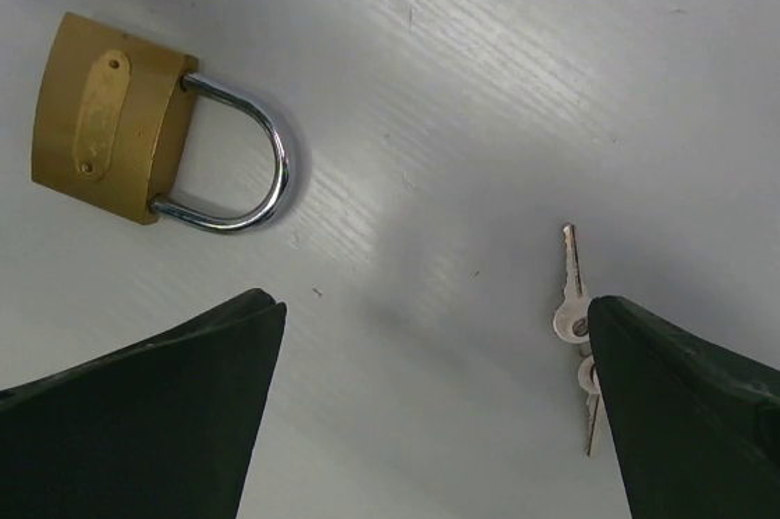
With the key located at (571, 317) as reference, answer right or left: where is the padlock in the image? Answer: left
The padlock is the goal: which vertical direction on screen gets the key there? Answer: up
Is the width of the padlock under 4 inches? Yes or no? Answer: yes
